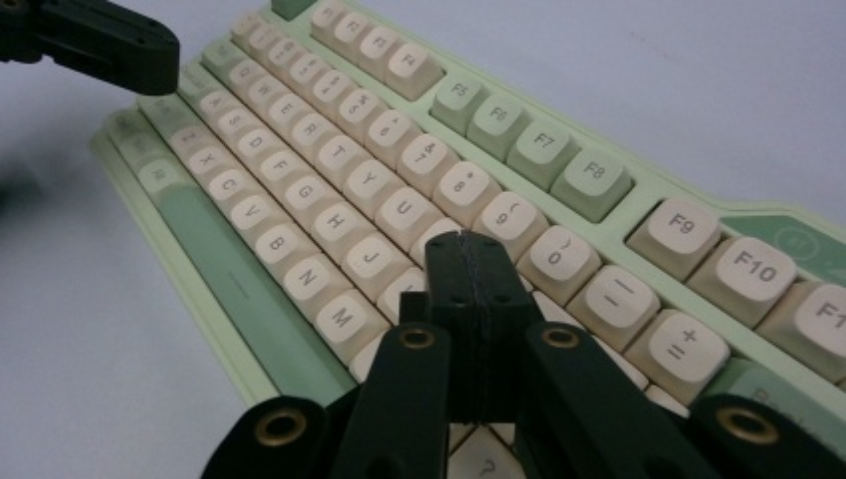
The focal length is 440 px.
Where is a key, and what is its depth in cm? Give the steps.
Pixel: (745, 276)
Endpoints: (718, 307), (769, 245)
Size in pixels = √((769 - 718)² + (307 - 245)²) = 80 px
Real size ≈ 1.9 cm
Distance = focal length · real size / size in pixels = 440 · 1.9 / 80 = 10.4 cm
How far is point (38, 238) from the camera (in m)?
0.21
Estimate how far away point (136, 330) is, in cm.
17.4
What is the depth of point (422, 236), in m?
0.14
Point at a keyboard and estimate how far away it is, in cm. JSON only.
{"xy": [334, 146], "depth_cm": 16.3}
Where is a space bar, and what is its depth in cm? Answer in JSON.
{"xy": [306, 374], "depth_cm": 12.4}
